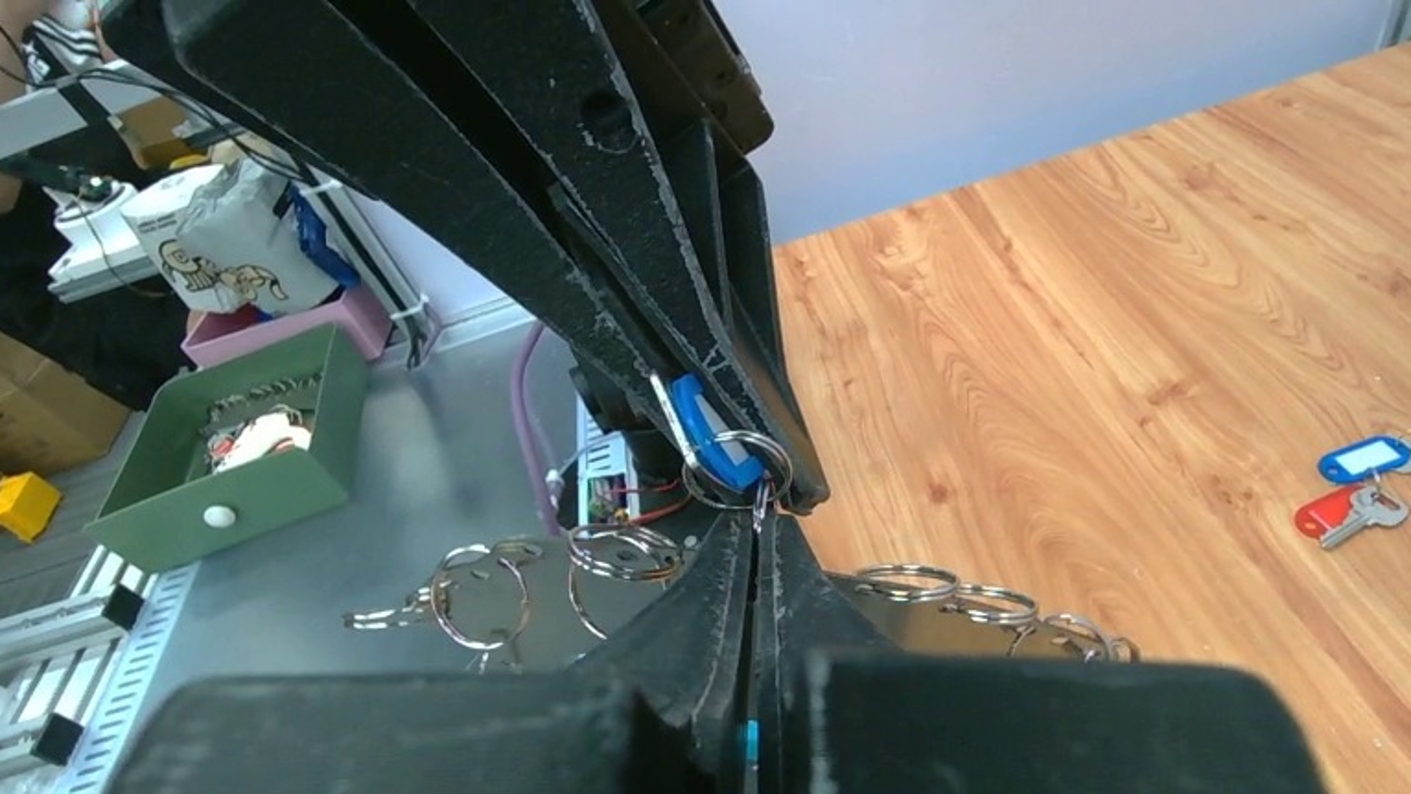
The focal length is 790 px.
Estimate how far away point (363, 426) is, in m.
0.730
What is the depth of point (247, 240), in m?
0.697
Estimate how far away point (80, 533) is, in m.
2.154
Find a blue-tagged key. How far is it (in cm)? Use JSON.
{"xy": [1378, 455], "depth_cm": 44.8}
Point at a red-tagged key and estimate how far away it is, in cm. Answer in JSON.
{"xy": [1317, 516], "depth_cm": 43.4}
